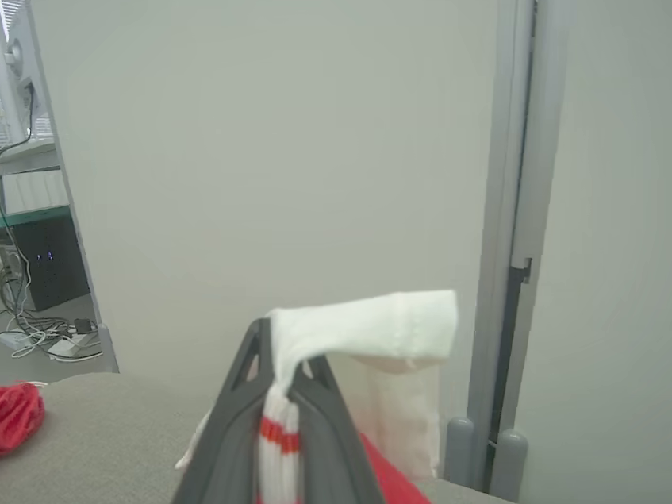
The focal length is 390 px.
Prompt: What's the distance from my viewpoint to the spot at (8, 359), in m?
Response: Its depth is about 1.367 meters.

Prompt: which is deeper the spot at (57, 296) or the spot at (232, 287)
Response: The spot at (57, 296) is more distant.

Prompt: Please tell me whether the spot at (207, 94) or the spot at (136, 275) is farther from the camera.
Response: The spot at (136, 275) is deeper.

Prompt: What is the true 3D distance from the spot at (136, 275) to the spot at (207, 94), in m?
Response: They're about 0.489 meters apart.

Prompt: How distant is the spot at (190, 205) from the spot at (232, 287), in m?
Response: It's about 0.195 meters.

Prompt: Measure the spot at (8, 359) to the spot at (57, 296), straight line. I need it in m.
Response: Approximately 0.677 meters.

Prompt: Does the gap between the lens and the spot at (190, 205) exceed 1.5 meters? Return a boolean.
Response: false

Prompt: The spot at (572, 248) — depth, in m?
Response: About 0.531 meters from the camera.

